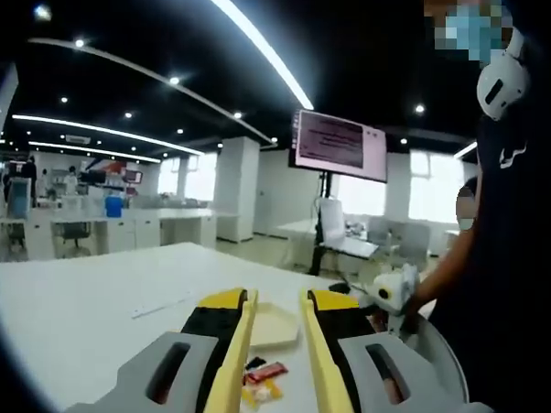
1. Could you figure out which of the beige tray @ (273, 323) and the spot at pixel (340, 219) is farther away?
the spot at pixel (340, 219)
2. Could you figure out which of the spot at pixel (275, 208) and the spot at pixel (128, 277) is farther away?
the spot at pixel (275, 208)
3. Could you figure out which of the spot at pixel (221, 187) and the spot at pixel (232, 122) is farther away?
the spot at pixel (221, 187)
